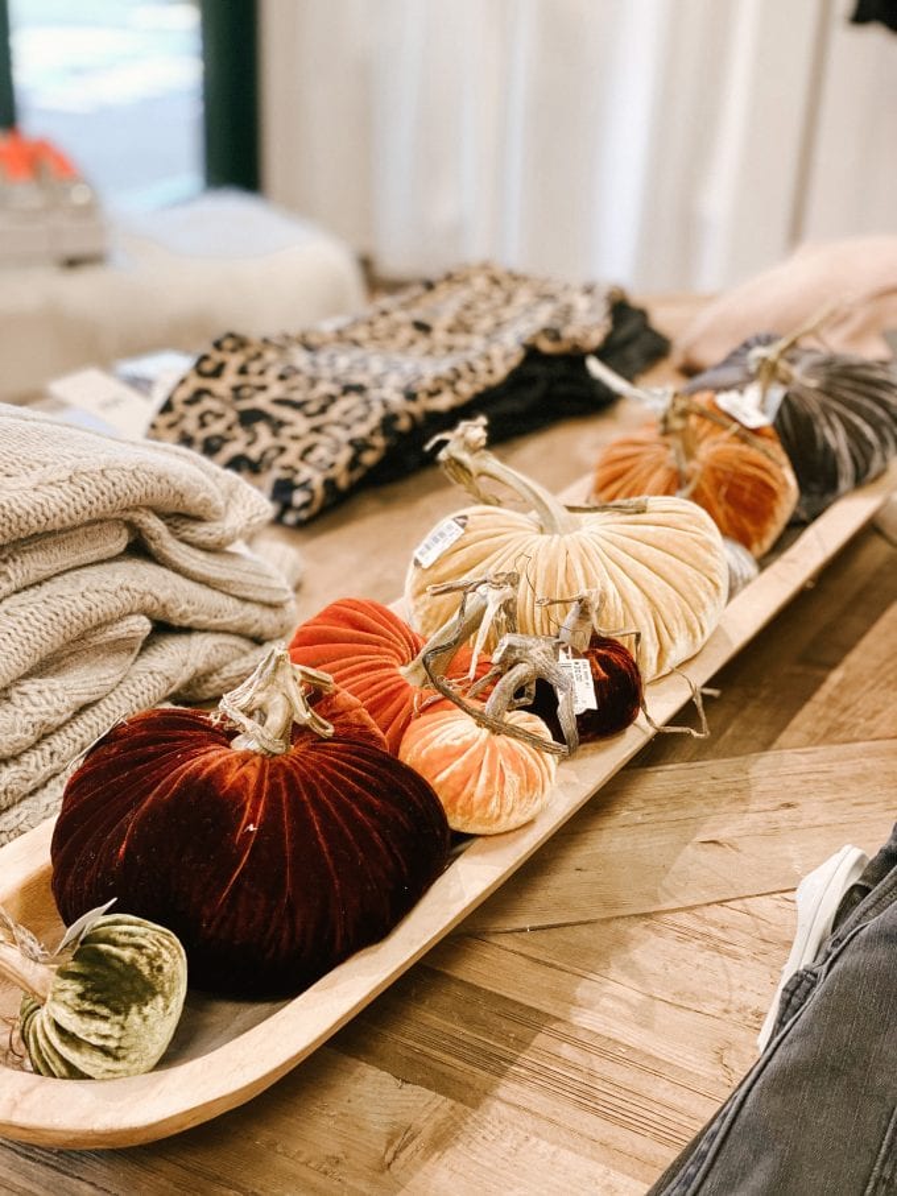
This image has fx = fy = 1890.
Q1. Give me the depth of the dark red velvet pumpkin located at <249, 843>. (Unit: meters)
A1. 0.854m

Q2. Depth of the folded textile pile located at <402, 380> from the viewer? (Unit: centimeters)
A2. 151.7cm

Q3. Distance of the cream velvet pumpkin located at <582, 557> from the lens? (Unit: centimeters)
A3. 103.0cm

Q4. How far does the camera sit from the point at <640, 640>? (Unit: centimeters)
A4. 103.7cm

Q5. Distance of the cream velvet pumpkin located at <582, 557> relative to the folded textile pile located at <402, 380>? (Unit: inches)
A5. 20.5in

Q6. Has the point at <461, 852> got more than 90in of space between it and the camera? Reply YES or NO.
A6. NO

